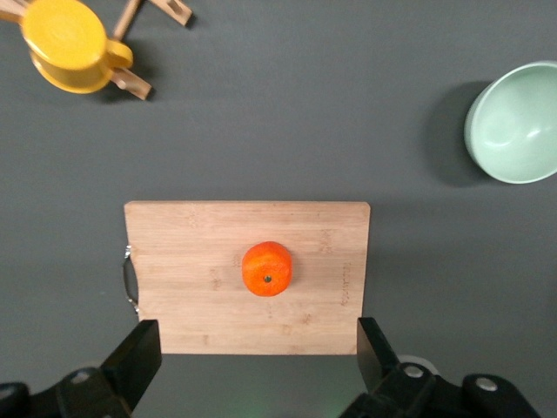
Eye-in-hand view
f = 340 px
Operator: Edge to edge, how wide is the orange near (267,261)? [cm] A rough figure will do.
Robot: 6cm
Operator: In the real world, how wide is the cutting board near (190,246)? [cm] A rough figure will do.
Robot: 33cm
Operator: Along the viewing direction, how far away is the cutting board near (190,246)? [cm] A rough figure will do.
Robot: 47cm
